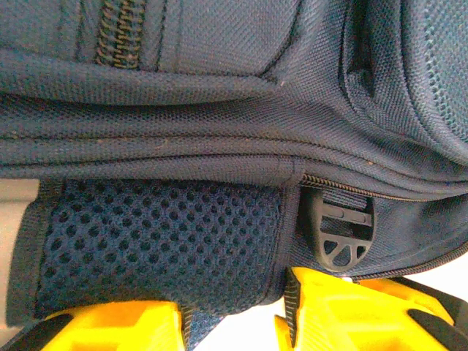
(1) To group a napkin with the zip @ <309, 180>, which side of the photo, left or right, should it be placed on?
Solution: right
(2) Suppose the picture is rotated 270 degrees clockwise. Is the zip @ <309, 180> then in the top or bottom half?
Solution: top
